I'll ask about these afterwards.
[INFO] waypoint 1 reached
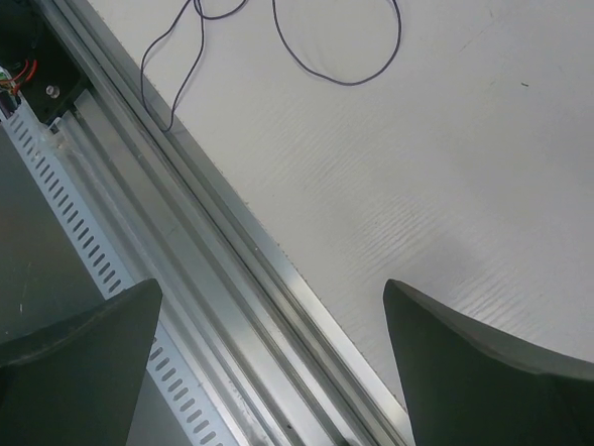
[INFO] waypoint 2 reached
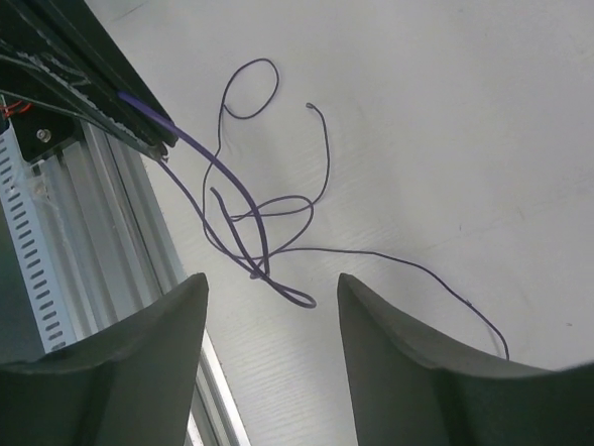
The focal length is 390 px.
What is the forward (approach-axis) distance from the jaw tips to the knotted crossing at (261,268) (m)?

0.12 m

